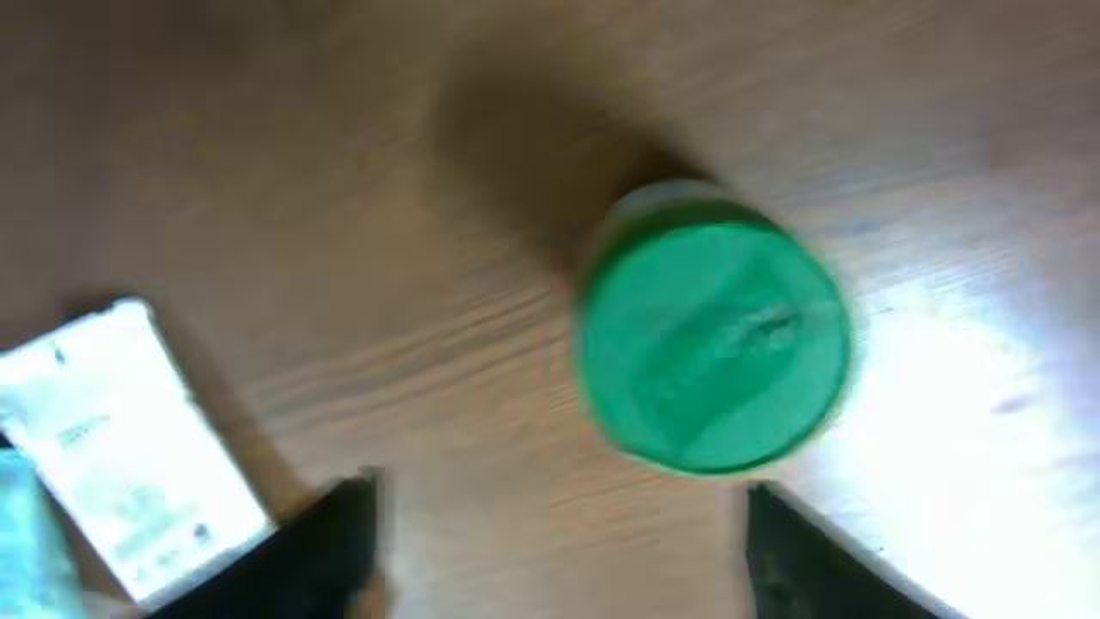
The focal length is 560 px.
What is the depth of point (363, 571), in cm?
9.1
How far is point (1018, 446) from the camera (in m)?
0.219
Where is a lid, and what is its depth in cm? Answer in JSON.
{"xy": [714, 344], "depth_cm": 14.1}
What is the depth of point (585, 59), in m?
0.191
